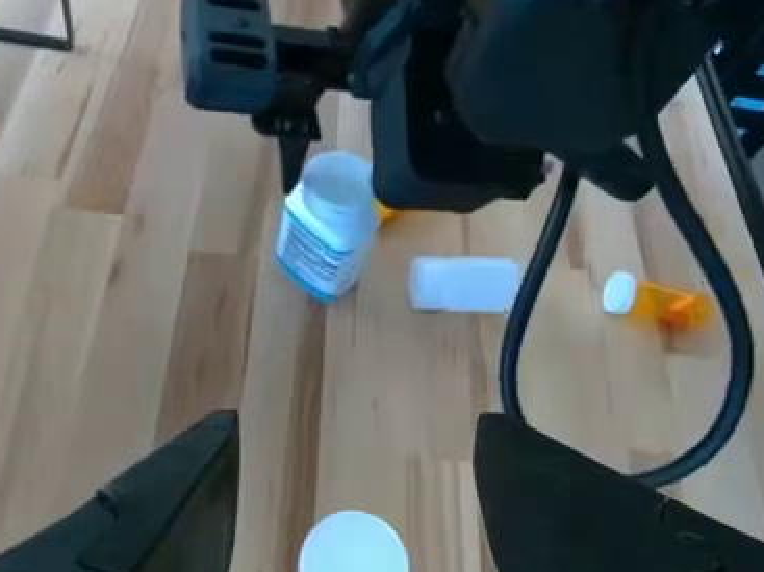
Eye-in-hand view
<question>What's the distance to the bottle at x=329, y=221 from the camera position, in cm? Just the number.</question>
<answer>35.9</answer>
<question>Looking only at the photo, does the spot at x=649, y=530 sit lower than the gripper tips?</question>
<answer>yes</answer>
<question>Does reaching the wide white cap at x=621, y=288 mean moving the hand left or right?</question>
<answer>right</answer>
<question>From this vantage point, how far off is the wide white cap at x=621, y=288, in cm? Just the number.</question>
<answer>43.5</answer>
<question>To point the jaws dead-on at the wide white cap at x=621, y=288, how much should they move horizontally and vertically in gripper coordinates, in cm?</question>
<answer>right 19.1, then down 6.9</answer>
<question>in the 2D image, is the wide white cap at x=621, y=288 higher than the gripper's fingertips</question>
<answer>yes</answer>
